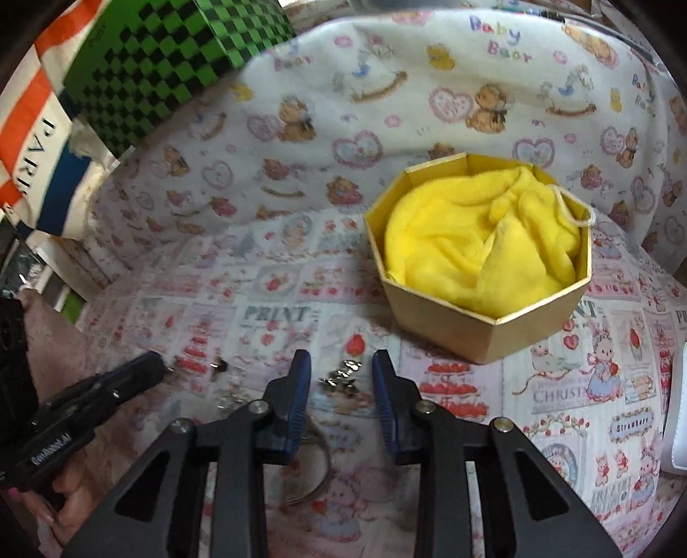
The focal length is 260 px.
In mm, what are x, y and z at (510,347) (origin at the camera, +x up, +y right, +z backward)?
(-25, 75, -97)

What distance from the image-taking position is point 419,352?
0.126 metres

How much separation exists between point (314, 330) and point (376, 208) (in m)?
0.078

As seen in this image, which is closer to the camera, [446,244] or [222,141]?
[446,244]

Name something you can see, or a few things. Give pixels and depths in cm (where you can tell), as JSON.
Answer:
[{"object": "silver bangle", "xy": [315, 468]}, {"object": "gold hexagonal box", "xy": [464, 330], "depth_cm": 9.5}]

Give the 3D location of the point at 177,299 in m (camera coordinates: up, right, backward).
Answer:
(-0.009, -0.157, -0.216)

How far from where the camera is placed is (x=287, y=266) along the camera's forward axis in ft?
0.632

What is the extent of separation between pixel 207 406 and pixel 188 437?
0.100 m

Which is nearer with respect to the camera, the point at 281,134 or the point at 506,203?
the point at 506,203

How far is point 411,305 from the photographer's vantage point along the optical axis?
10.7 centimetres

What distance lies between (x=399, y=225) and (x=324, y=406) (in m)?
0.103

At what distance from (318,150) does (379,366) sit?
0.503 feet

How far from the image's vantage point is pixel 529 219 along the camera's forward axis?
0.108m

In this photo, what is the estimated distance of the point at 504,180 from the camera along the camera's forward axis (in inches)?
5.06

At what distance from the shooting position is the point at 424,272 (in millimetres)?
114

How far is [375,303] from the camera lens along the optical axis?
0.151m

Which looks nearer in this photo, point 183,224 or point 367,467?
point 367,467

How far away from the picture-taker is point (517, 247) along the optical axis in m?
0.073
